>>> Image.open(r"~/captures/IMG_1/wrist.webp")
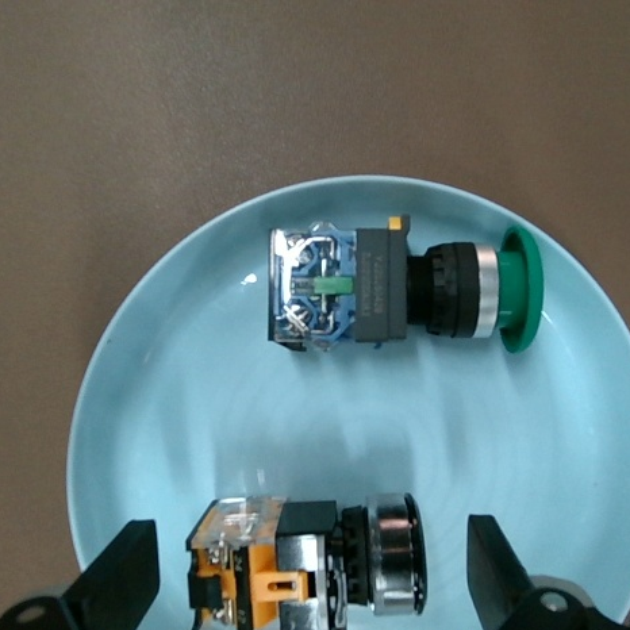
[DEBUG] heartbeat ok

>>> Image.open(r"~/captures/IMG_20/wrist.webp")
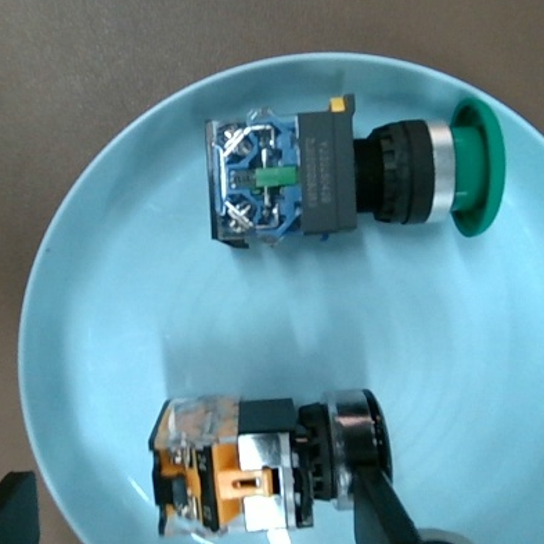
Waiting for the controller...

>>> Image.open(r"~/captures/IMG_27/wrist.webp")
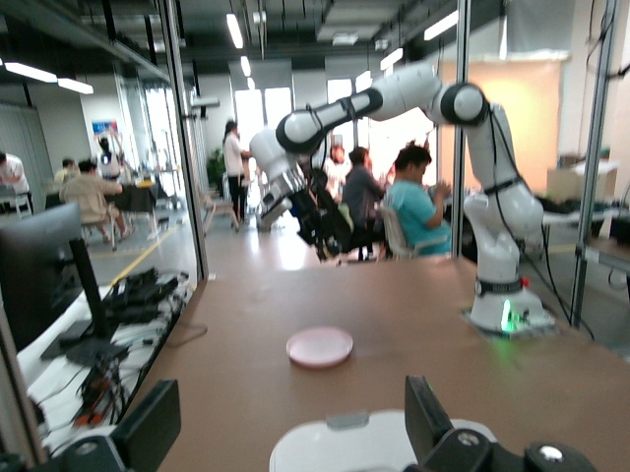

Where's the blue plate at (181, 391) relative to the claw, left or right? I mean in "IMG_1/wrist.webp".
left
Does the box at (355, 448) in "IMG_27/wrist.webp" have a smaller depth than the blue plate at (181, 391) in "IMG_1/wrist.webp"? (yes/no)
no
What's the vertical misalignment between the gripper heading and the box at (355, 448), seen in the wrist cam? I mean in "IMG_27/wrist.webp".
down: 253 mm
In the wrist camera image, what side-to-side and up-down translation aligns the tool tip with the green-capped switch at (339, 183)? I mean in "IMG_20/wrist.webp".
right: 39 mm, up: 89 mm
